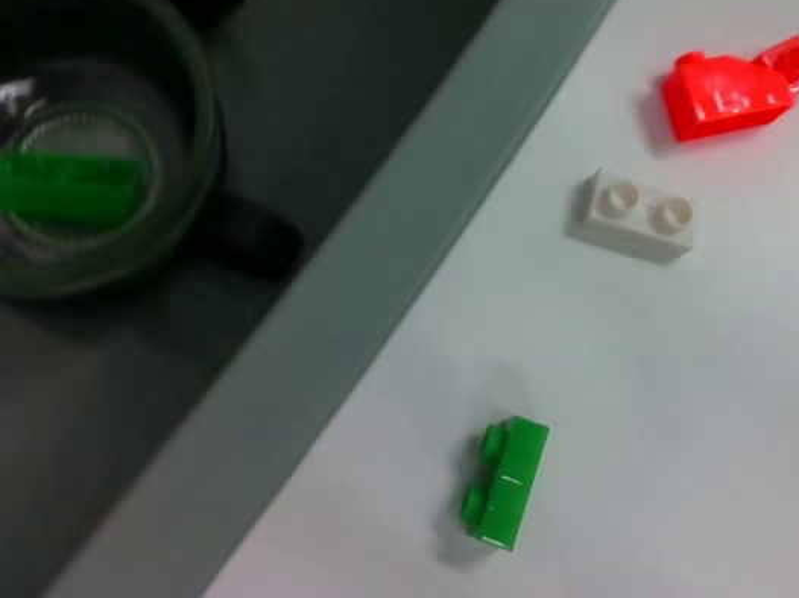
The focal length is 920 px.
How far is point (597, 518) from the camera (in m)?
0.245
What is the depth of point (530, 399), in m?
0.250
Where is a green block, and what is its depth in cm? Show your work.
Position in the image: (505, 480)
Endpoints: (483, 542), (521, 417)
Size in pixels = sqrt((521 - 483)^2 + (542 - 417)^2) = 131 px
True size ≈ 3.1 cm
Depth = focal length * true size / size in pixels = 920 * 3.1 / 131 = 21.8 cm
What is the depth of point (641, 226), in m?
0.257
